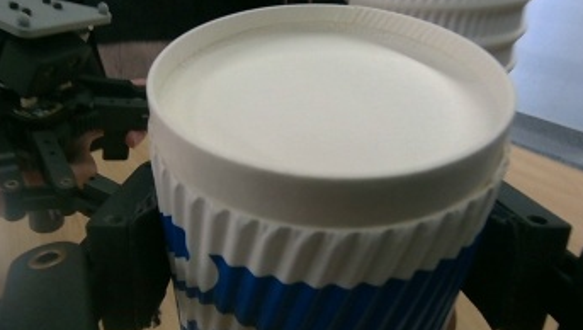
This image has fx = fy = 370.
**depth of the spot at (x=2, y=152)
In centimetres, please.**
Roughly 17.6 cm

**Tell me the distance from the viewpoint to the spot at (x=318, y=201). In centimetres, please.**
Roughly 5.0 cm

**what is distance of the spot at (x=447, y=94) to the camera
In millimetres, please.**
Roughly 70 mm

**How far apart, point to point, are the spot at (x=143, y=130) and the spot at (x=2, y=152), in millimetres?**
Roughly 86 mm

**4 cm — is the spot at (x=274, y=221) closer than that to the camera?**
Nope

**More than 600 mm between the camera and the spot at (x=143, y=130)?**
Nope

